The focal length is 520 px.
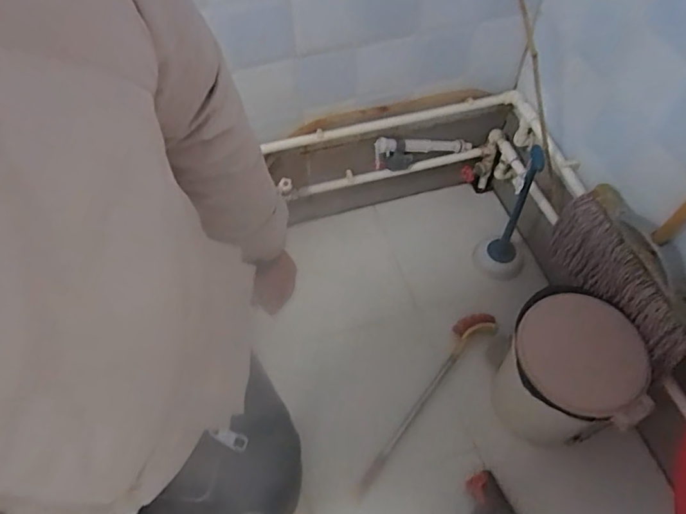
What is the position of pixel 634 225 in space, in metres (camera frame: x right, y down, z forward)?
(0.589, -0.063, 1.043)

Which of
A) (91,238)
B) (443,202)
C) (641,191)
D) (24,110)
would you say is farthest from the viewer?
(443,202)

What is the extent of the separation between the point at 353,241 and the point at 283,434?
65.4 cm

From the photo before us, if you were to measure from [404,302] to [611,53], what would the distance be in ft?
2.50

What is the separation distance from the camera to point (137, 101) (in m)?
0.19

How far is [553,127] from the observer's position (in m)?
1.27

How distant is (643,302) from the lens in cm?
104.2

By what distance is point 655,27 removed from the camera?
3.361ft

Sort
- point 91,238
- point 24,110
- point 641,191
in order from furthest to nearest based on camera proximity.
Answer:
point 641,191, point 91,238, point 24,110

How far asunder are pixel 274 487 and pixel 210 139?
2.676 feet

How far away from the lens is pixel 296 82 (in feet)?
3.88

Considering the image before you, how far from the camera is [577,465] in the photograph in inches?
47.06

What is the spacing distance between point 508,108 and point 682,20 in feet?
1.46

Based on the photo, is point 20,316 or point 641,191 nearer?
point 20,316

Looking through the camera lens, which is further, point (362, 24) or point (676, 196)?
point (362, 24)

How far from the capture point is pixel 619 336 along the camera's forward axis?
3.369 ft

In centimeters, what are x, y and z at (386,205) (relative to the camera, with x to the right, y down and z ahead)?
(13.2, -15.7, 158.2)

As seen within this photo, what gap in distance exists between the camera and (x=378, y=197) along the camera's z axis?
1574 mm

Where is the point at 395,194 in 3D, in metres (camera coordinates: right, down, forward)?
(0.158, -0.191, 1.566)

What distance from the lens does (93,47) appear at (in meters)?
0.17

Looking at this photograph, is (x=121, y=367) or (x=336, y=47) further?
(x=336, y=47)

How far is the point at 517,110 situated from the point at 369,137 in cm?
38.2

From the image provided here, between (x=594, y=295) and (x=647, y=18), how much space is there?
22.68 inches
